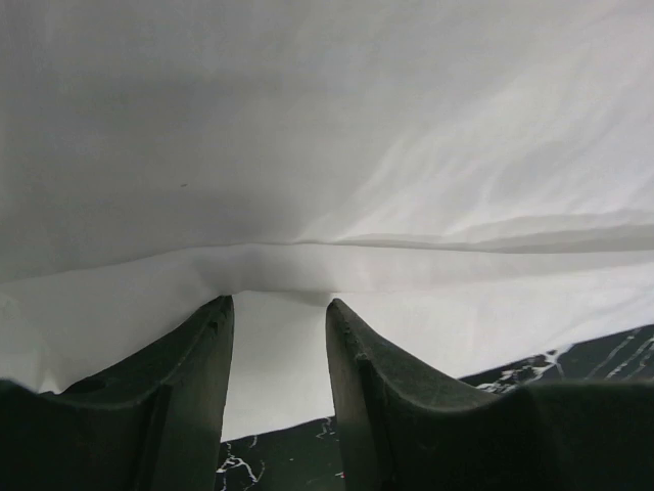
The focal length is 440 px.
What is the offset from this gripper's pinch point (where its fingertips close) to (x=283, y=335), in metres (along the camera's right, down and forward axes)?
(0.000, 0.015, 0.021)

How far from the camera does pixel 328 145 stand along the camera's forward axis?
12.5 cm

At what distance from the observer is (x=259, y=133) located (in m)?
0.115

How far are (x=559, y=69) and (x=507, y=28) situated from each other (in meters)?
0.028

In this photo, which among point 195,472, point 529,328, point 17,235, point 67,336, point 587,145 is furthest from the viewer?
point 529,328

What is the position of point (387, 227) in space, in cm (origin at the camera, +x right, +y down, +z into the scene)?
(2.1, -0.6, 15.5)

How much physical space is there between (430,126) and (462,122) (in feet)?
0.037

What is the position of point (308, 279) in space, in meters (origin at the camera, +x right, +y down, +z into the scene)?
(-0.007, 0.012, 0.152)

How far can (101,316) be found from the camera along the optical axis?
0.132 m

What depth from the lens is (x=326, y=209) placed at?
140 mm

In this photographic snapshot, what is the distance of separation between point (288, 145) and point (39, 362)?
0.355 feet

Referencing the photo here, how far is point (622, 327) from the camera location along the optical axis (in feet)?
0.807

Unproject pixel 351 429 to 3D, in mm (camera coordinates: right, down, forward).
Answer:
(5, 39, 94)

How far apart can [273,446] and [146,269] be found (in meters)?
0.144

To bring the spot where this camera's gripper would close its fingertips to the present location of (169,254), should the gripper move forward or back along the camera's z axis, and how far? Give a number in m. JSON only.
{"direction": "back", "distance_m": 0.020}

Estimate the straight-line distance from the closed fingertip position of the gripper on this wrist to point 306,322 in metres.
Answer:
0.025

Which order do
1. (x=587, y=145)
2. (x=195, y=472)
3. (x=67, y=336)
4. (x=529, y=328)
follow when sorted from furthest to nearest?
(x=529, y=328)
(x=587, y=145)
(x=67, y=336)
(x=195, y=472)

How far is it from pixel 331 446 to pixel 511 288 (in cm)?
13.3

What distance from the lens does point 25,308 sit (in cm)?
12.2

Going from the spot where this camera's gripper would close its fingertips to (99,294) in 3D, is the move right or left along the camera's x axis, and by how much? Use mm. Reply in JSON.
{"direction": "left", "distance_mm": 52}

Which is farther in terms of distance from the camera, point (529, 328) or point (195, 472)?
point (529, 328)

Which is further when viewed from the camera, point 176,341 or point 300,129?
point 300,129

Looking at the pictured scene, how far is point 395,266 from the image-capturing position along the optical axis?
0.543 ft

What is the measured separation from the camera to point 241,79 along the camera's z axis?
10.3 centimetres

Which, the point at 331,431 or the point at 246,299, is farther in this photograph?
the point at 331,431

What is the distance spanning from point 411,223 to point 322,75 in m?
0.065

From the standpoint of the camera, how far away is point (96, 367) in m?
0.145
